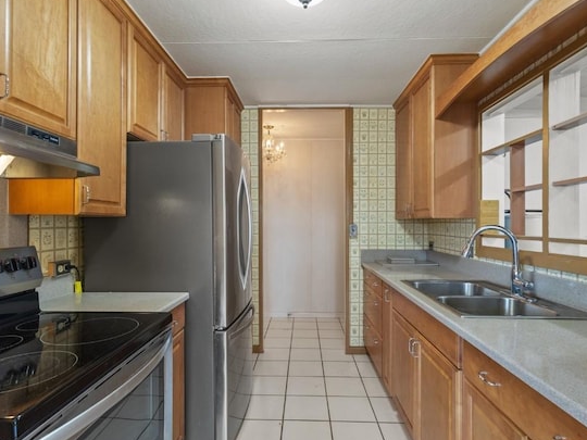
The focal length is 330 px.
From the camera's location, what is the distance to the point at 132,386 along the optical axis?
113cm

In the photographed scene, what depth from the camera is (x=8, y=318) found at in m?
1.29

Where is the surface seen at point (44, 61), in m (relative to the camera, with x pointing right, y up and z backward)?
(-0.91, 0.58, -1.21)

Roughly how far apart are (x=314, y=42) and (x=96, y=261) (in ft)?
5.94

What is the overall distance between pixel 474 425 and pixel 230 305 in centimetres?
122

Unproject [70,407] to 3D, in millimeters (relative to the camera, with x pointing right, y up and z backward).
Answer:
(-565, -477, -825)

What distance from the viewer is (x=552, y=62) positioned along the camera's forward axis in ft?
5.33

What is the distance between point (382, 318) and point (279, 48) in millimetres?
2032

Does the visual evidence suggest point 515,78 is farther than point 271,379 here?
No

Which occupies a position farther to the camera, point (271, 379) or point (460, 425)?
point (271, 379)

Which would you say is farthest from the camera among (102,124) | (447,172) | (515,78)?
(447,172)

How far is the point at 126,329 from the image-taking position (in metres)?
1.22

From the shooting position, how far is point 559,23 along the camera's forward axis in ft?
4.42

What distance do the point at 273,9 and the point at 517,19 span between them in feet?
4.40

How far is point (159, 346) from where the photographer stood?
4.46 ft

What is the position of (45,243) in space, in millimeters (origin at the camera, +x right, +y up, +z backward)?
(-1222, -119, -1616)

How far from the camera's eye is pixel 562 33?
144 cm

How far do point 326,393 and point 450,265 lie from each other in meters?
1.40

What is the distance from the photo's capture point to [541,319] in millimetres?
1260

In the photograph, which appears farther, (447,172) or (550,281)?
(447,172)

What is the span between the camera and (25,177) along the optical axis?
134 centimetres

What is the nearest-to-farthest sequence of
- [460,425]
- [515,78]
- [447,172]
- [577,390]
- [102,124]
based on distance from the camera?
[577,390] → [460,425] → [102,124] → [515,78] → [447,172]

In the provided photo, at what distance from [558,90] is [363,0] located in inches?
42.4
